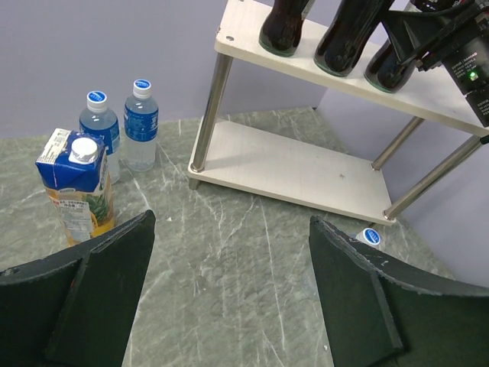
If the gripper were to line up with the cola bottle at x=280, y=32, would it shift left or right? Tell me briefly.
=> That's right.
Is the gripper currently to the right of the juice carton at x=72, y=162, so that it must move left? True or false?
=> true
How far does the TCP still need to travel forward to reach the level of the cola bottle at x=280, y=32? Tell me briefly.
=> Roughly 34.6 centimetres ahead of the tips.
